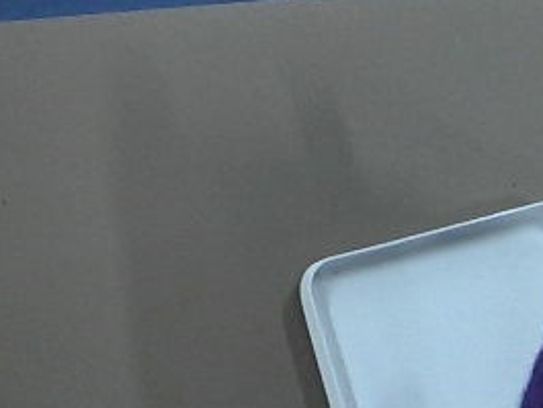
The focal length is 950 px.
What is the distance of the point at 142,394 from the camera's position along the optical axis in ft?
0.943

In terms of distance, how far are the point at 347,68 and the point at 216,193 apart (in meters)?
0.067

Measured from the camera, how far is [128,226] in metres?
0.295

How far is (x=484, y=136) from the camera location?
34.7cm

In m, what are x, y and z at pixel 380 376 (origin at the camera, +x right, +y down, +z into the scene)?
(0.035, 0.055, 0.315)

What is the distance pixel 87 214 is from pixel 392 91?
0.385 feet

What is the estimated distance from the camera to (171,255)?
0.298 meters

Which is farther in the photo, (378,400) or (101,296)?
(378,400)

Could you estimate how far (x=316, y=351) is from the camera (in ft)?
1.010

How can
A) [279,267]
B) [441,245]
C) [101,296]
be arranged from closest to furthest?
[101,296], [279,267], [441,245]

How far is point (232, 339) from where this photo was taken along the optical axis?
300mm

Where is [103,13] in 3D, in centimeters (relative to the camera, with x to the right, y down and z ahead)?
(-5.5, -6.2, 30.5)

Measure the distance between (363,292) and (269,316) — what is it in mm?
34

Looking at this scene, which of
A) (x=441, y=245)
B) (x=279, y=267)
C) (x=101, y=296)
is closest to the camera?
(x=101, y=296)

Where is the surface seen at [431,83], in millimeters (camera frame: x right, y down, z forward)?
(57, -43, 343)

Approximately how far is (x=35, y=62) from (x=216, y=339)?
4.06 inches

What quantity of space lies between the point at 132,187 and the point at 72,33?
0.175 ft

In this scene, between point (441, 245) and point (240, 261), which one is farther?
point (441, 245)

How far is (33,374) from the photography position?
0.909 ft

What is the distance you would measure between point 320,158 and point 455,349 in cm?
7.7

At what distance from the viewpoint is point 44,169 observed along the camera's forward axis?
0.948 feet

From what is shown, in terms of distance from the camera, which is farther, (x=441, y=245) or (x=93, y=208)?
(x=441, y=245)

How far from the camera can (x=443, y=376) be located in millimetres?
323
